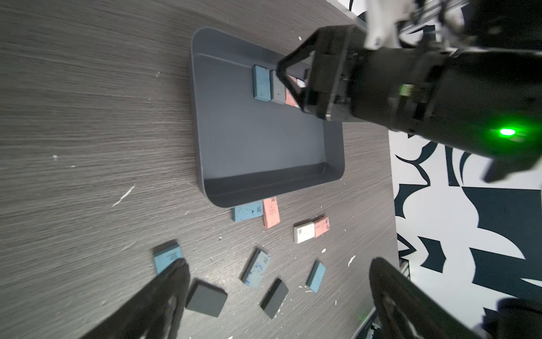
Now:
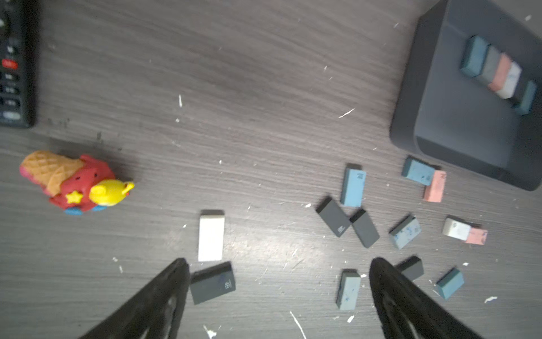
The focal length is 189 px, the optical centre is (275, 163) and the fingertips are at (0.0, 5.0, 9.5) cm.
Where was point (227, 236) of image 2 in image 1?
out of view
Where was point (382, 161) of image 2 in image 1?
[202, 219]
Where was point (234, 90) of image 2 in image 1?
out of view
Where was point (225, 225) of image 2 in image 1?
out of view
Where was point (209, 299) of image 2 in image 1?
out of view
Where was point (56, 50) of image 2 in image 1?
out of view
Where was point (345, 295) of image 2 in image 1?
out of view
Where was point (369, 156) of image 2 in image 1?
[183, 224]
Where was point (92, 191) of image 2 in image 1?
out of view
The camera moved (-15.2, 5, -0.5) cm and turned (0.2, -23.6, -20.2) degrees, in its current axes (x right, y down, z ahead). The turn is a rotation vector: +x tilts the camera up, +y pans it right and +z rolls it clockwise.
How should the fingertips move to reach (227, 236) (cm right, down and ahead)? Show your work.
Match in image 1: out of view, so can't triangulate
Depth: about 21.1 cm
Right of the camera: about -5.4 cm
Down from the camera: about 7.6 cm
From the fingertips = (right, down, depth) - fingertips = (-5.4, 7.6, 21.1) - (0.0, 5.0, 9.5) = (-5.4, 2.6, 11.6) cm
Would closing now pinch that exact spot? no
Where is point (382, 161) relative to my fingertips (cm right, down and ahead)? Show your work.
Match in image 1: (202, 219)
Lens distortion: small
Without the rotation = (202, 219) rotated by (-0.2, 23.6, 20.2) degrees = (268, 202)
Disparity in x = 268 - 382 = -114 px
Pixels from centre = 268 - 275 = -7 px
Depth = (focal length * move right - pixels from centre * move ahead) / disparity = (189 * (-15.2) - (-7) * (-0.5)) / (-114) = (-2872.8 - 3.5) / (-114) = -2876.3 / (-114) = 25.2 cm
Right of the camera = (x - centre x) * depth / focal length = (382 - 275) * 25.2 / 189 = 14.3 cm
Down from the camera = (y - centre y) * depth / focal length = (161 - 163) * 25.2 / 189 = -0.3 cm
From the fingertips = (right, down, depth) - fingertips = (14.3, -0.3, 25.2) - (0.0, 5.0, 9.5) = (14.3, -5.3, 15.7) cm
Would closing now pinch that exact spot? no
